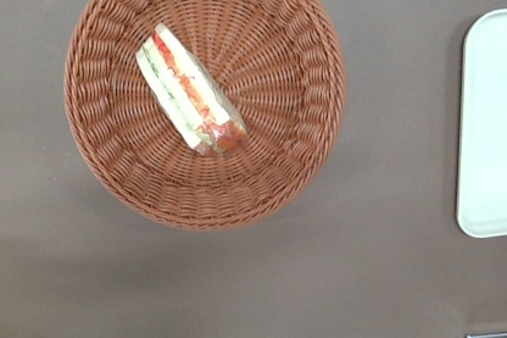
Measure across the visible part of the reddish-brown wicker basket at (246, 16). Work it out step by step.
True size ≈ 28.7 cm
Edge pixels: (86, 8), (323, 161)
Apparent size = sqrt((323 - 86)^2 + (161 - 8)^2) = 282 px
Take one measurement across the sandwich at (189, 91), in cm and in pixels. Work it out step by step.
True size ≈ 5.4 cm
Edge pixels: (164, 110), (210, 76)
Apparent size = sqrt((210 - 164)^2 + (110 - 76)^2) = 57 px
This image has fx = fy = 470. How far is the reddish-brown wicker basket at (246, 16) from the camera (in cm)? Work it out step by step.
Depth = focal length * true size / apparent size = 470 * 28.7 / 282 = 47.8 cm
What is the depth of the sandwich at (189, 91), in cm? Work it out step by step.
Depth = focal length * true size / apparent size = 470 * 5.4 / 57 = 44.5 cm
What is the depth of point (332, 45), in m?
0.473
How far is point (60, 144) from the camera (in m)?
0.564
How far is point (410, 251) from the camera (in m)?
0.613
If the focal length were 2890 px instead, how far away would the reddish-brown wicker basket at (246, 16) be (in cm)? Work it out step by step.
Depth = focal length * true size / apparent size = 2890 * 28.7 / 282 = 294.1 cm
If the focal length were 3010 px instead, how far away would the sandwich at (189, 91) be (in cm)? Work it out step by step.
Depth = focal length * true size / apparent size = 3010 * 5.4 / 57 = 285.2 cm
